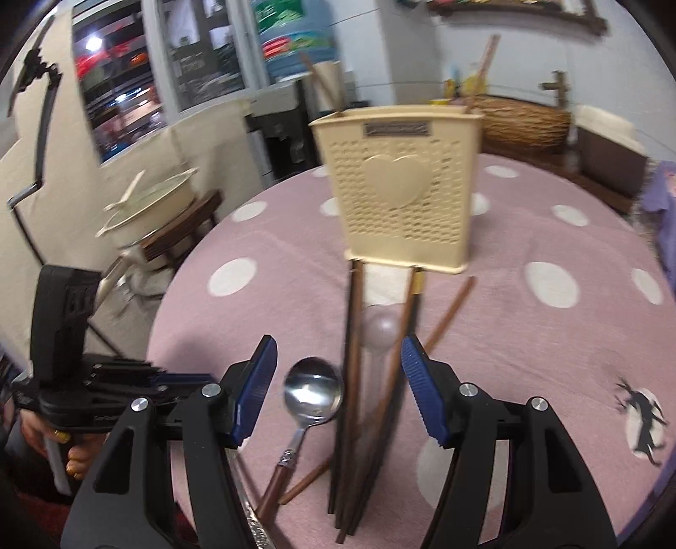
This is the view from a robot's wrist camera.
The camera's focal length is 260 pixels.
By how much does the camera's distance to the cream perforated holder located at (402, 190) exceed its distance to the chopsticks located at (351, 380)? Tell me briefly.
Approximately 35 mm.
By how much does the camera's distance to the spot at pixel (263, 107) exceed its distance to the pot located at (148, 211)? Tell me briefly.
Approximately 327 mm.
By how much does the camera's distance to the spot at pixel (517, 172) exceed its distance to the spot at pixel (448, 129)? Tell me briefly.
Approximately 263 mm.
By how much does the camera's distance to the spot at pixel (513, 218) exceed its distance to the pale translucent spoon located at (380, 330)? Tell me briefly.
Approximately 85 mm.
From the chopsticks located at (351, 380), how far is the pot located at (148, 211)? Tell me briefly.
About 577 mm apart.
